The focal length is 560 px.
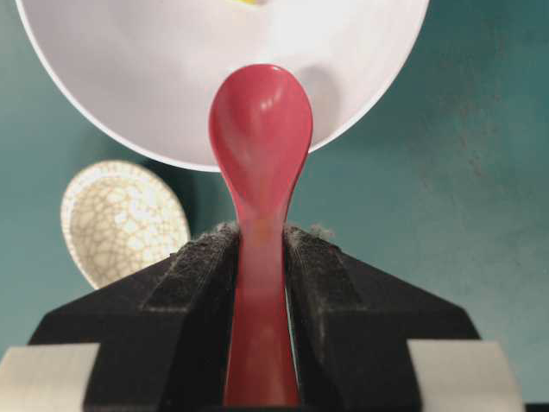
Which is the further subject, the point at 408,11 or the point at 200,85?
the point at 200,85

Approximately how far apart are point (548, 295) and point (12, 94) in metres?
0.311

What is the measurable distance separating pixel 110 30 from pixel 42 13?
0.034 meters

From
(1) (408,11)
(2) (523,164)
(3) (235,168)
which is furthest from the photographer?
(2) (523,164)

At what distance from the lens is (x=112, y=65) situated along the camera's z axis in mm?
245

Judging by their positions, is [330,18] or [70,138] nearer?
[330,18]

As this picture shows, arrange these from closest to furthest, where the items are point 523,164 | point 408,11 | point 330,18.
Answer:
point 408,11
point 330,18
point 523,164

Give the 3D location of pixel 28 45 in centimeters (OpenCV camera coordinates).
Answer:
(-12.7, -8.3, 28.9)

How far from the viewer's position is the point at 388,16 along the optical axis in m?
0.227

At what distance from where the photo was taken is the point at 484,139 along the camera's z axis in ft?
0.949

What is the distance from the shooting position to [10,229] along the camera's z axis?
325 millimetres

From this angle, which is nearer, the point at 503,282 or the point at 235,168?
the point at 235,168

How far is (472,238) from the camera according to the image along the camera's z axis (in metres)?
0.305

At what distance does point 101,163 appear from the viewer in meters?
0.280

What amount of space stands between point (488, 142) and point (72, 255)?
0.225 meters

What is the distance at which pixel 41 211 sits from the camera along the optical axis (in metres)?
0.320

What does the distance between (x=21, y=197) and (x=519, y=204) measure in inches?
10.79

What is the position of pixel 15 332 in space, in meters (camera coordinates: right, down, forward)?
(-0.162, 0.079, 0.347)

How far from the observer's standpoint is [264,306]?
6.02 inches

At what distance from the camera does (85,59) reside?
0.234 meters

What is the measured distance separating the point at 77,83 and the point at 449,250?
207 mm

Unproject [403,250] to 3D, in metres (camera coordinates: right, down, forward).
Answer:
(0.071, 0.024, 0.310)

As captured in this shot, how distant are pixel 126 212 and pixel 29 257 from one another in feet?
0.241
